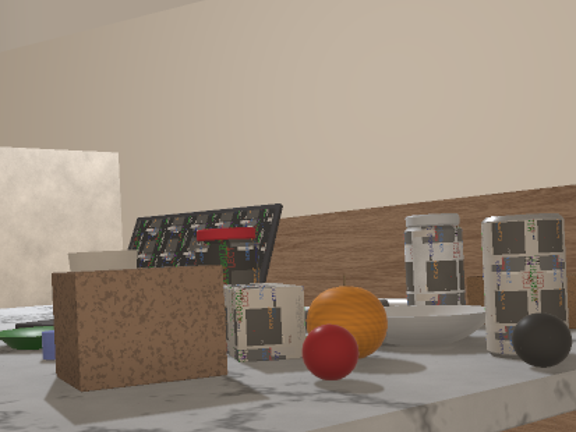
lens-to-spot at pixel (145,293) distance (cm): 56.0
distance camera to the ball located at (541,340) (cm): 56.8
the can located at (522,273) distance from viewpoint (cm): 62.9
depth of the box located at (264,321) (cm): 67.0
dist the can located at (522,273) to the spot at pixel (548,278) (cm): 2.1
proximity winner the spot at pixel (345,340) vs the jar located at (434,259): spot at pixel (345,340)
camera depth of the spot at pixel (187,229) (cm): 125.1
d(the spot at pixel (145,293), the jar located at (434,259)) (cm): 47.3
